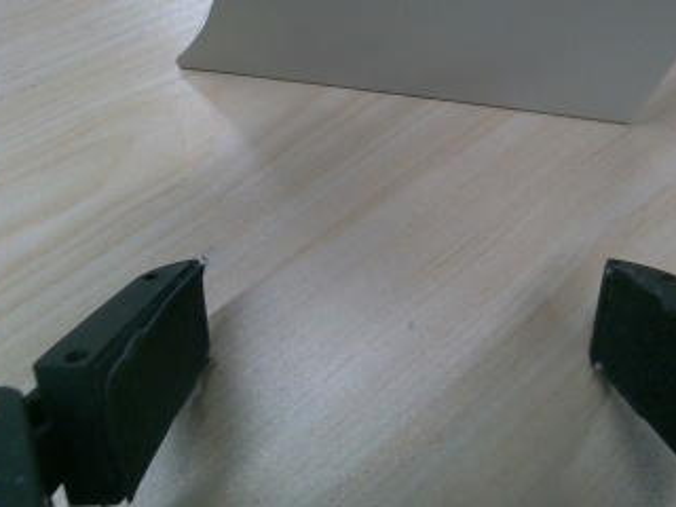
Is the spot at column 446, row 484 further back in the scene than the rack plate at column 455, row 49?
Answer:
no
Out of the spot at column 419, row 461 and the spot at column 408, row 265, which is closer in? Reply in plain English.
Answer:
The spot at column 419, row 461, by the look of it.
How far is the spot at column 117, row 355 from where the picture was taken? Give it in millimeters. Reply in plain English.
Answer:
Roughly 63 mm from the viewpoint.
